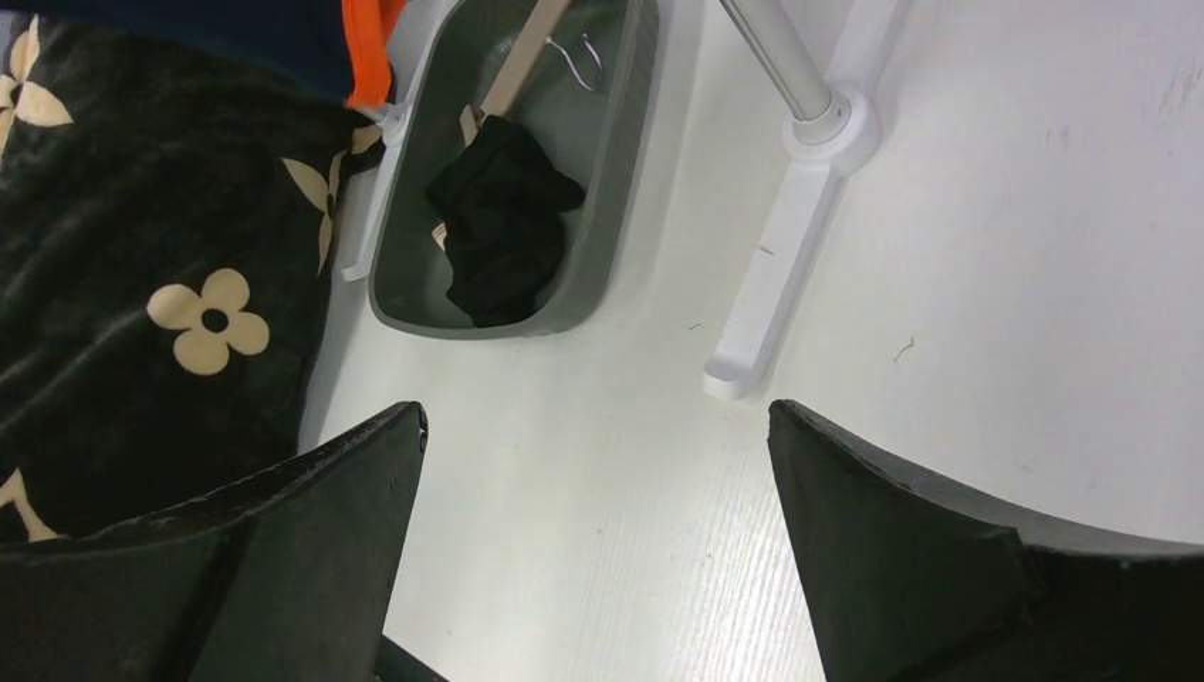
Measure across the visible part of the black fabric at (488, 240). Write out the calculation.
Physical span ≈ 13.5 cm
Opposite edges: (453, 282), (553, 166)
Span in the image = √((553 − 453)² + (282 − 166)²) = 153 px
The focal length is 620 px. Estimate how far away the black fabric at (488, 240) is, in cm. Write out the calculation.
Distance = focal length × physical span ÷ span in the image = 620 × 13.5 ÷ 153 = 54.7 cm
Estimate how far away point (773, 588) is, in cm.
35.8
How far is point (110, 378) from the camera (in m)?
0.53
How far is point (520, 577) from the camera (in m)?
0.47
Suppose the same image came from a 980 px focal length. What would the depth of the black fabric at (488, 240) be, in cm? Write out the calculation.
Distance = focal length × physical span ÷ span in the image = 980 × 13.5 ÷ 153 = 86.5 cm
